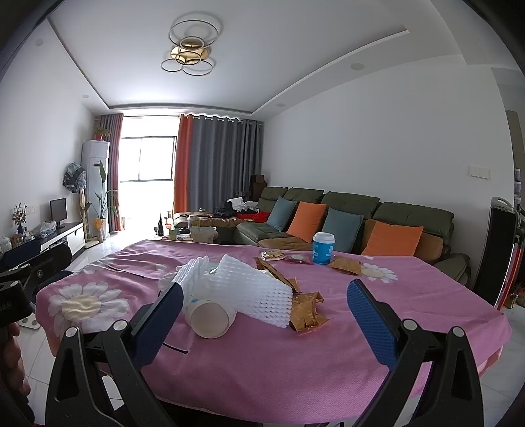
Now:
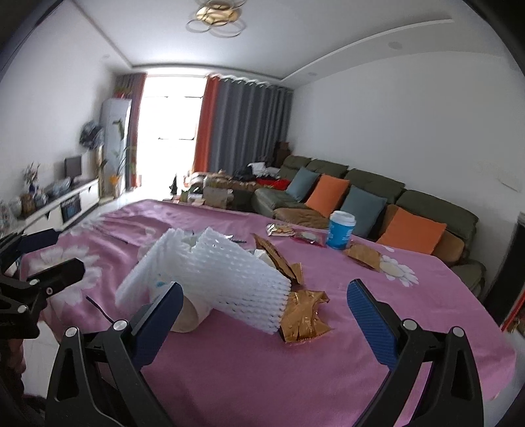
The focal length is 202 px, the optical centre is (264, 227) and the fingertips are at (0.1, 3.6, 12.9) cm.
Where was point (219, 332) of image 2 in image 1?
[244, 331]
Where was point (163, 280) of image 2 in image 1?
[195, 298]
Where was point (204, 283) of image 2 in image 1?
[230, 294]
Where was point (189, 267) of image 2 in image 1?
[217, 284]
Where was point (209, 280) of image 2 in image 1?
[233, 291]
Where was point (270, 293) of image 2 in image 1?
[278, 297]
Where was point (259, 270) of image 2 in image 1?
[267, 282]
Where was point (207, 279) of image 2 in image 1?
[231, 291]
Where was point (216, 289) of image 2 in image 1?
[239, 298]
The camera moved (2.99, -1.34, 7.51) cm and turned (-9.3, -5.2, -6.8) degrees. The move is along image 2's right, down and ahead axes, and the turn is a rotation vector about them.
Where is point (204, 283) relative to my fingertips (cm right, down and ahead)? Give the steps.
Same point in image 1: (230, 294)
Lens distortion: small
Corrected for the turn = (230, 294) rotated by (9.3, 5.2, 6.8) degrees = (244, 255)
Shift in x = 244 − 204 = 40 px
Pixels from centre = 244 − 264 = -20 px
Depth = (focal length × move right − pixels from centre × move ahead) ÷ shift = (202 × 2.99 − (-20) × 7.51) ÷ 40 = (603.98 − (-150.2)) ÷ 40 = 754.18 ÷ 40 = 18.9 cm
Right of the camera ≈ -6.0 cm
Down from the camera ≈ 5.6 cm
From the fingertips = (right, down, depth) − fingertips = (-6.0, 5.6, 18.9) − (0.1, 3.6, 12.9) = (-6.1, 2.0, 6.0) cm
Would the fingertips close on that exact spot? no
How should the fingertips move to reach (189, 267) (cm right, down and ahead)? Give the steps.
Same point in image 1: (217, 284)
Lens distortion: small
Corrected for the turn = (217, 284) rotated by (9.3, 5.2, 6.8) degrees = (233, 245)
Shift in x = 233 − 189 = 44 px
Pixels from centre = 233 − 264 = -31 px
Depth = (focal length × move right − pixels from centre × move ahead) ÷ shift = (202 × 2.99 − (-31) × 7.51) ÷ 44 = (603.98 − (-232.81)) ÷ 44 = 836.79 ÷ 44 = 19.0 cm
Right of the camera ≈ -7.5 cm
Down from the camera ≈ 4.1 cm
From the fingertips = (right, down, depth) − fingertips = (-7.5, 4.1, 19.0) − (0.1, 3.6, 12.9) = (-7.6, 0.5, 6.1) cm
Would the fingertips close on that exact spot? no
